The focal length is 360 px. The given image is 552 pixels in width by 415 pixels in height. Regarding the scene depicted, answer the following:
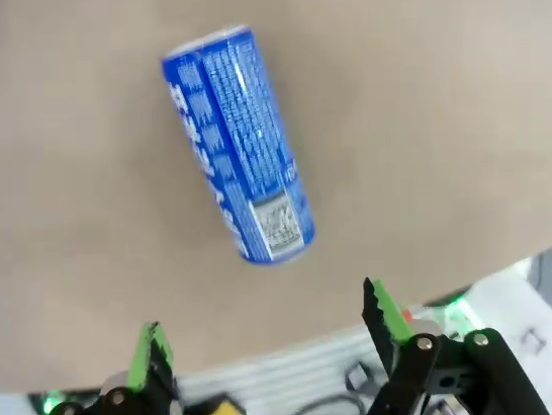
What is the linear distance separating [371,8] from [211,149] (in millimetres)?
149

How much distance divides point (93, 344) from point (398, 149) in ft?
1.022

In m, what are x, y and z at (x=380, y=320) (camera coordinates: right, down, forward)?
(0.039, 0.042, 0.126)

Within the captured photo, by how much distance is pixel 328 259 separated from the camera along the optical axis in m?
0.297

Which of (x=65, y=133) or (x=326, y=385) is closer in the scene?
(x=65, y=133)

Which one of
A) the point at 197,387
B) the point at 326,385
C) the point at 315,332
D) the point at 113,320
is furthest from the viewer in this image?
the point at 326,385

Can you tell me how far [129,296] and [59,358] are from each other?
0.120 meters

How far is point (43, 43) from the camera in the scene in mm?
180

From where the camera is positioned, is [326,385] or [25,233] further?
[326,385]

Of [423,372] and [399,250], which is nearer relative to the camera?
[423,372]

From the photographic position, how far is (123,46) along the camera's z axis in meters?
0.195

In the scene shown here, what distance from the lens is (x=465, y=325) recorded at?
510mm

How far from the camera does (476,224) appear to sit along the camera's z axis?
0.321m

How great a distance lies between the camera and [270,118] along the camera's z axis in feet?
0.576

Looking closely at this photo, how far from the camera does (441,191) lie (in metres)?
0.294

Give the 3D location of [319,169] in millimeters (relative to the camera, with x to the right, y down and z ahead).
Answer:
(32, -27, 260)

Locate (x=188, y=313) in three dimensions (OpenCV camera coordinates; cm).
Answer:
(-7.4, 8.8, 29.1)

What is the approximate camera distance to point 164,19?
0.636 ft

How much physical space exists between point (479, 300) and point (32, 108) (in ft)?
2.061

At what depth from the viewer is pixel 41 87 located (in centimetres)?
19.2

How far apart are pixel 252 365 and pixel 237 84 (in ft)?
1.571

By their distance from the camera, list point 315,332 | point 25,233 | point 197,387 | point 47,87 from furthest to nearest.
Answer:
1. point 197,387
2. point 315,332
3. point 25,233
4. point 47,87

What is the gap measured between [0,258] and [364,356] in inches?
21.70
